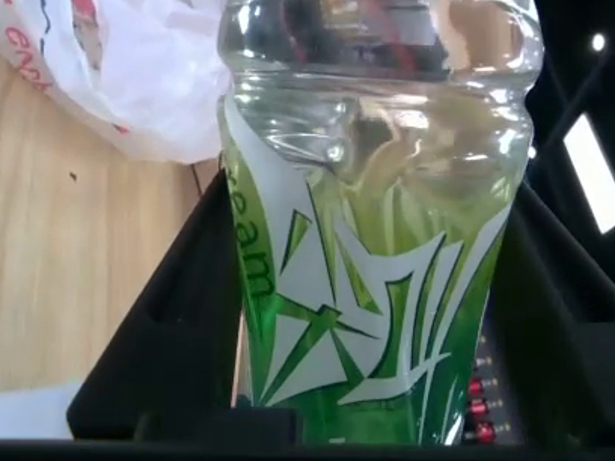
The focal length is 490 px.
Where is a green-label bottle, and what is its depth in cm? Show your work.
Position in the image: (373, 211)
Edges: (228, 185), (519, 185)
Apparent span = 519 - 228 = 291 px
Real span ≈ 5.4 cm
Depth = focal length * real span / apparent span = 490 * 5.4 / 291 = 9.1 cm
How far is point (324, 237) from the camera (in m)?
0.086
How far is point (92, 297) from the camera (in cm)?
26.7
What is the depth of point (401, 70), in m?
0.081
